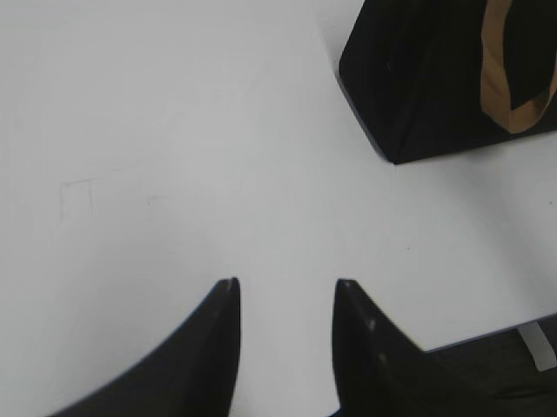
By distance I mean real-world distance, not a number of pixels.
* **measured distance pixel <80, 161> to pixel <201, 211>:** 132 mm.
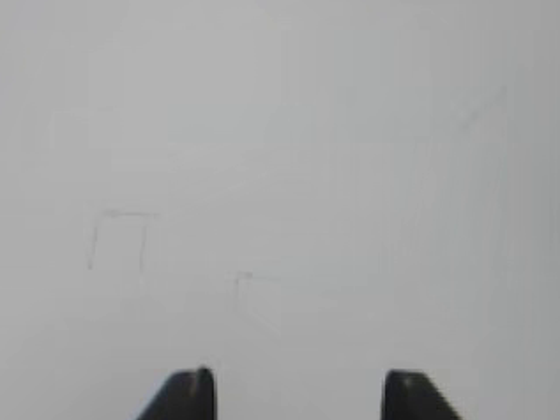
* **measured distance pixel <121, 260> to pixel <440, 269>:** 159 mm.
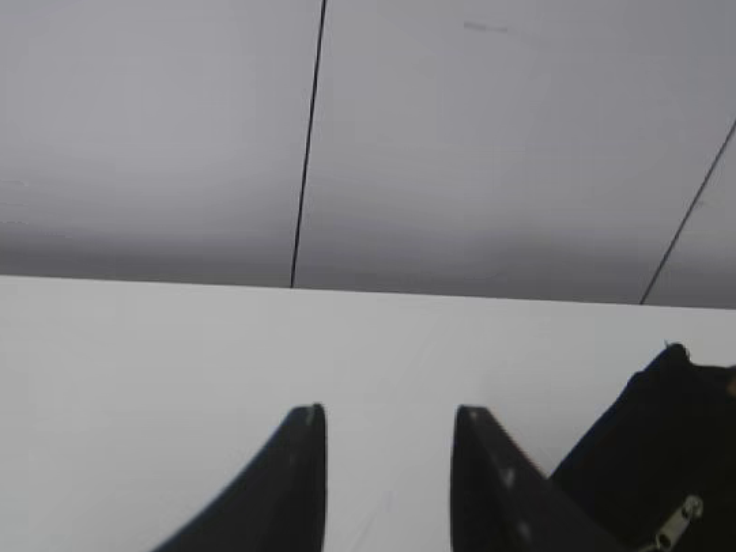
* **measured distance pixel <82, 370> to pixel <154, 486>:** 120 mm.
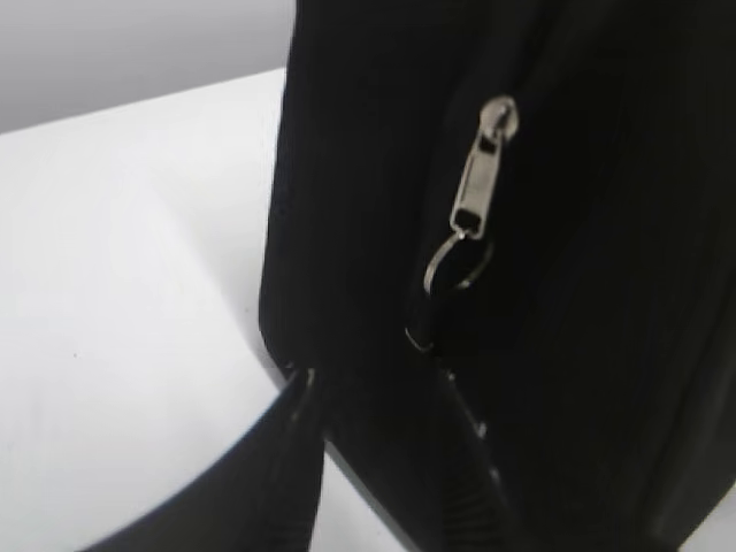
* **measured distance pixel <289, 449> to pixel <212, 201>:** 231 mm.
